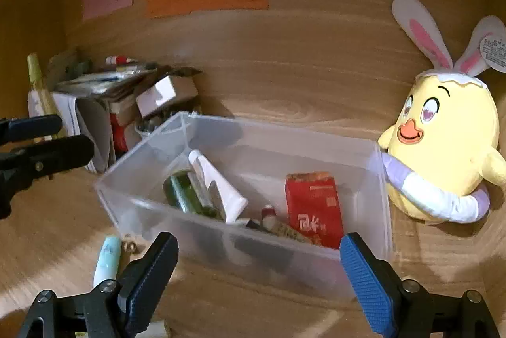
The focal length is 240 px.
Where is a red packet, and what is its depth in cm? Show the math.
Pixel: (311, 193)
Edges: (288, 214), (340, 208)
Apparent size = √((340 − 288)² + (214 − 208)²) = 52 px
Actual size ≈ 5.6 cm
Depth = focal length × actual size ÷ apparent size = 240 × 5.6 ÷ 52 = 25.8 cm
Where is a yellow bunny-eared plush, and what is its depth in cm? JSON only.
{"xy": [445, 132], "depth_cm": 18.1}
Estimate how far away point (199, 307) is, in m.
0.184
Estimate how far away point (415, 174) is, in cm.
19.6
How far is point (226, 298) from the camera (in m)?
0.193
